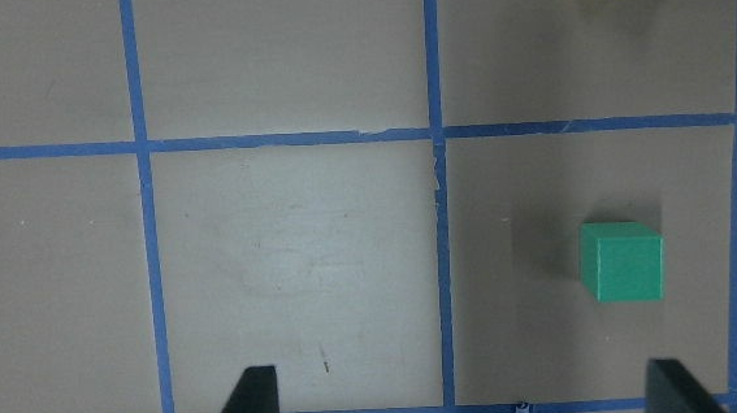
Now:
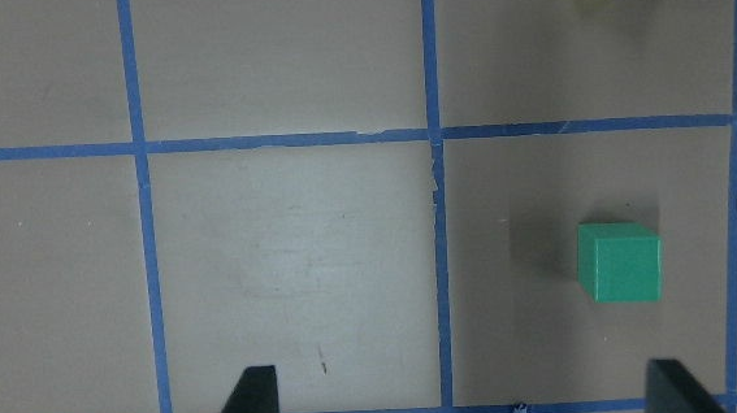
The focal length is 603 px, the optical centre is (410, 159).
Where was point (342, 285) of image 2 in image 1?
[344, 284]
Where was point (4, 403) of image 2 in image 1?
[6, 401]
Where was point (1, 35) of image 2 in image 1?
[4, 34]
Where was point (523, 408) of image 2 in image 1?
[524, 407]
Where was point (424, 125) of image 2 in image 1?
[426, 124]
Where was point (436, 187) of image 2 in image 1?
[438, 186]
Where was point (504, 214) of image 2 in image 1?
[507, 214]
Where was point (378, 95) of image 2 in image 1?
[381, 94]
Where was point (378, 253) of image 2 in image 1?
[380, 253]
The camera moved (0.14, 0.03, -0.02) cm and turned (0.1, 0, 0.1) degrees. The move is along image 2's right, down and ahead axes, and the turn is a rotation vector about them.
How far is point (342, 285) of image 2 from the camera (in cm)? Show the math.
Same point in image 1: (344, 284)
Lens distortion: small
Corrected for the turn = (344, 284) rotated by (-0.1, 0, -0.1) degrees = (344, 285)
Parallax in x = 344 - 342 = 2 px, too small to triangulate
Estimated depth: about 49.8 cm
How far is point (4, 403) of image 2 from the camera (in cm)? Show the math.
Same point in image 1: (6, 401)
Lens distortion: small
Corrected for the turn = (6, 401) rotated by (-0.1, 0, -0.1) degrees = (6, 403)
Parallax in x = 6 - 4 = 2 px, too small to triangulate
Estimated depth: about 51.2 cm
